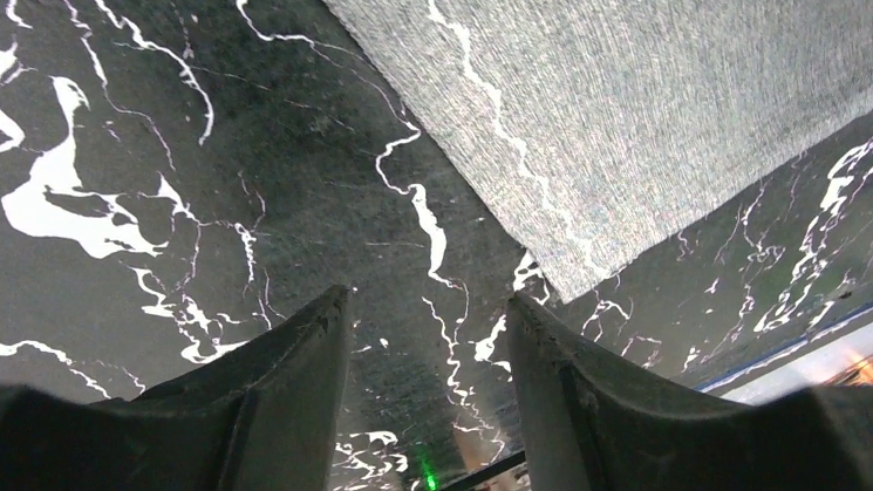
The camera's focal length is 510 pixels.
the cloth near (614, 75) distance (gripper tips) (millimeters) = 95
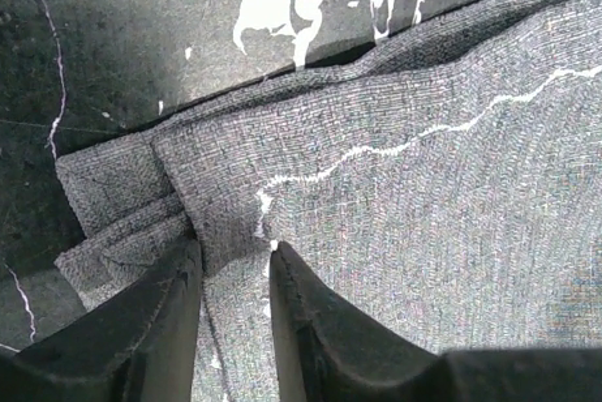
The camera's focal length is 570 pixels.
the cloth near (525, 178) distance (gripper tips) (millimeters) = 99
